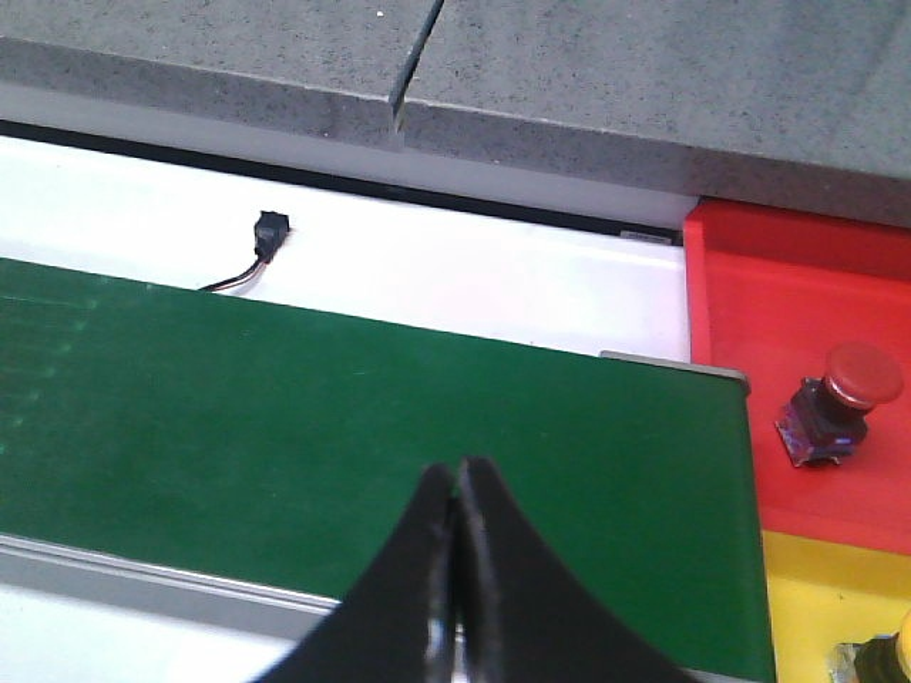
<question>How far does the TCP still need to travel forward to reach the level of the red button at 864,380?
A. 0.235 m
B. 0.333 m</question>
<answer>A</answer>
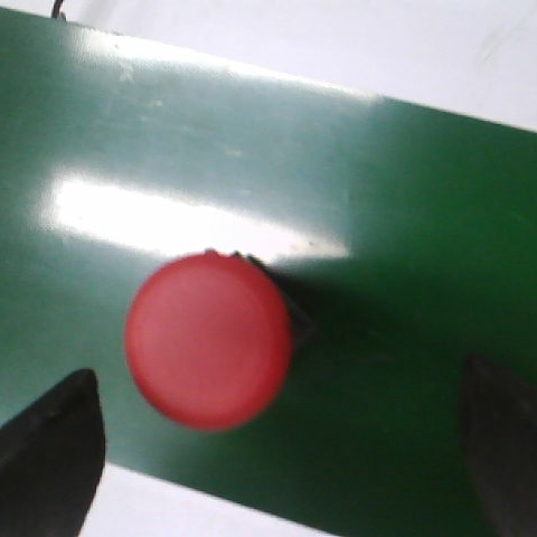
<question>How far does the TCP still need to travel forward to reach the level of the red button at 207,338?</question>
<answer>0.011 m</answer>
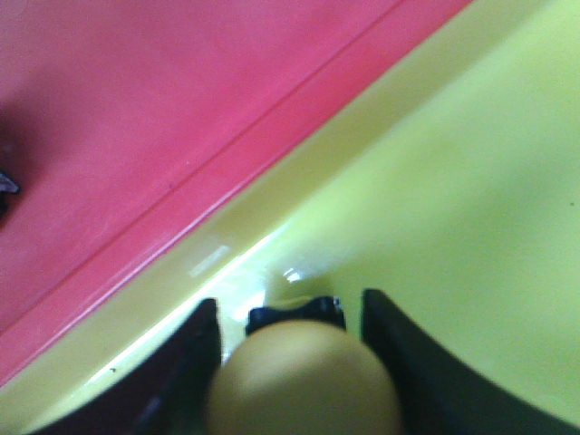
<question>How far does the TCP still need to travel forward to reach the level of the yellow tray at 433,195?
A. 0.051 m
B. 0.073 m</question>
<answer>A</answer>
